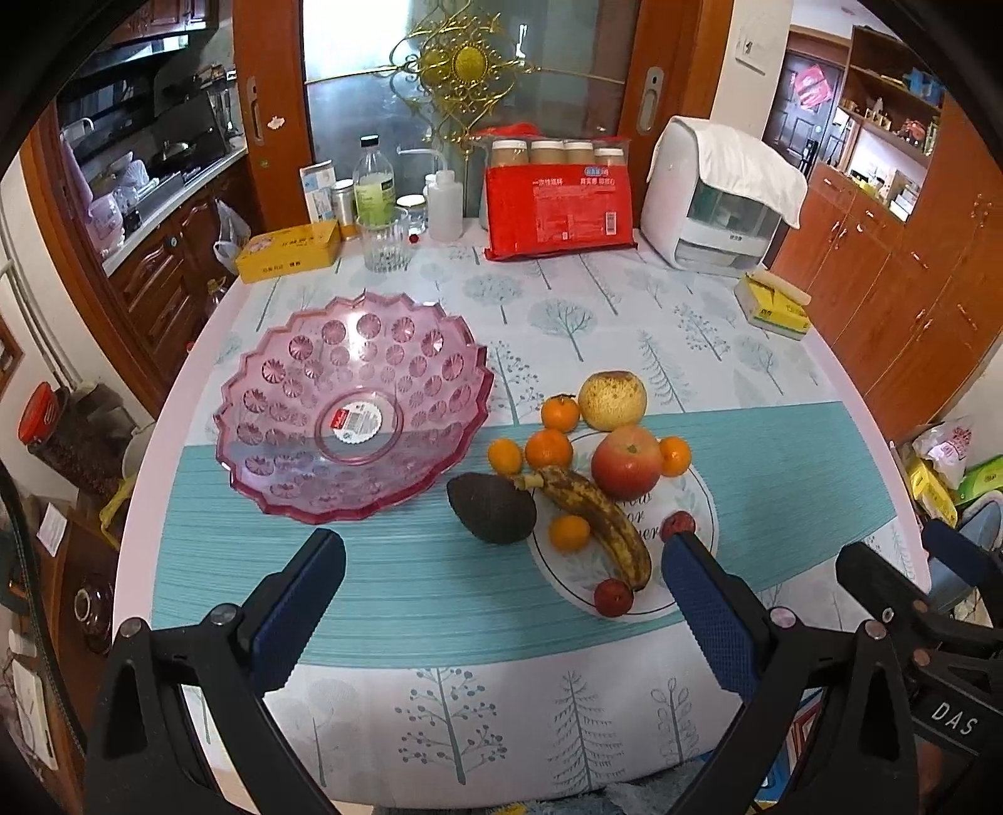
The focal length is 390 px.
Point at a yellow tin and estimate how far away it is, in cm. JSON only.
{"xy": [288, 250], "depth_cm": 53.3}
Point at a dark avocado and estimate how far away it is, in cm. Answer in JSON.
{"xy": [491, 508], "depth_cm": 29.4}
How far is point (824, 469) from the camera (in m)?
0.394
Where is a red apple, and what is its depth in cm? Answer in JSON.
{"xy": [627, 460], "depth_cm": 32.7}
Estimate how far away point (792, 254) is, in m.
1.639
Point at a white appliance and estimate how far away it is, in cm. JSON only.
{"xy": [721, 194], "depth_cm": 49.8}
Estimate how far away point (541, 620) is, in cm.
29.1
